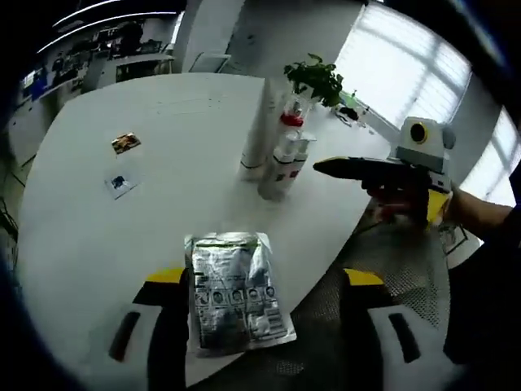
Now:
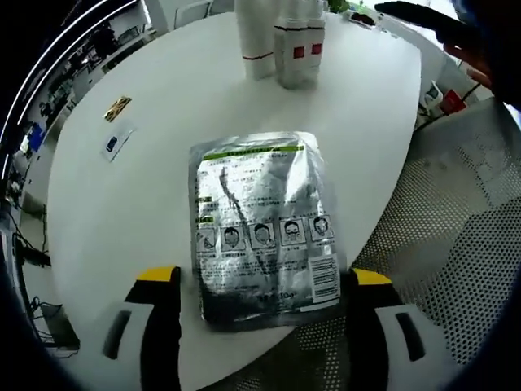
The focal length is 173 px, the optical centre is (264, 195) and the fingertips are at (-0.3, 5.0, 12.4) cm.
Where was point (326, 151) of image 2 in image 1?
[277, 246]
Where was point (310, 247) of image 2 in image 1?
[265, 303]
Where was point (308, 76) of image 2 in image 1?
[281, 190]
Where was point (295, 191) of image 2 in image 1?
[254, 272]
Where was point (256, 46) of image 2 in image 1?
[253, 159]
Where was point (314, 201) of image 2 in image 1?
[266, 278]
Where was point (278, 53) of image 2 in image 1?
[267, 173]
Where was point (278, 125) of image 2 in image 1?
[250, 221]
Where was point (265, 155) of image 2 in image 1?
[237, 249]
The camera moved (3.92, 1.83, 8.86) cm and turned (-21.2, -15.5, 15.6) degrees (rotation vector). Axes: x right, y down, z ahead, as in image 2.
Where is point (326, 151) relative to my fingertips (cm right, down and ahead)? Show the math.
Same point in image 1: (277, 246)
Lens distortion: too large to triangulate
Depth by eye: about 14.8 cm
Right of the camera: about 5.7 cm
Down from the camera: about -4.0 cm
Offset = (right, down, depth) - fingertips = (5.7, -4.0, 14.8) - (-0.3, 5.0, 12.4) = (6.0, -9.0, 2.4) cm
Would closing now pinch that exact spot? no
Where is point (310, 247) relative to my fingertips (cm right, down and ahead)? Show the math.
Same point in image 1: (265, 303)
Lens distortion: too large to triangulate
Depth by eye: about 11.8 cm
Right of the camera: about 3.4 cm
Down from the camera: about 3.8 cm
Offset = (right, down, depth) - fingertips = (3.4, 3.8, 11.8) - (-0.3, 5.0, 12.4) = (3.7, -1.2, -0.6) cm
Would closing now pinch that exact spot? maybe
